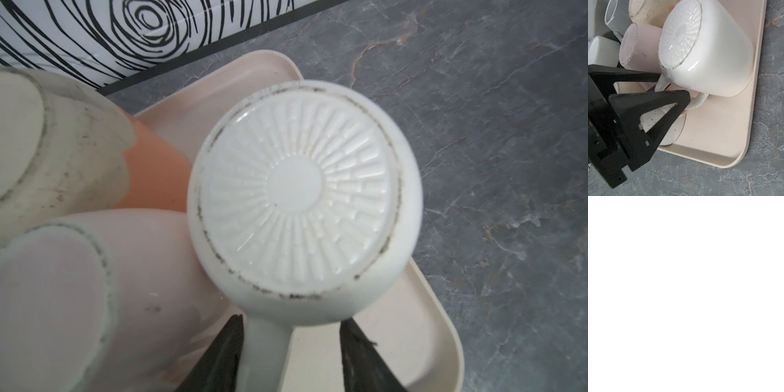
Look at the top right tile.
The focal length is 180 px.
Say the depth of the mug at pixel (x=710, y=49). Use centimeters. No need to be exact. 17 cm
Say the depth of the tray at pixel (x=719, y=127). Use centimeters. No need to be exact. 24 cm
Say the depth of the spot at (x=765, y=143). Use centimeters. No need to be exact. 18 cm
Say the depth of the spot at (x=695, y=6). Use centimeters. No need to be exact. 18 cm
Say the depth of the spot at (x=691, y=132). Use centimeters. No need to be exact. 29 cm
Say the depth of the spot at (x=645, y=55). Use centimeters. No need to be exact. 24 cm
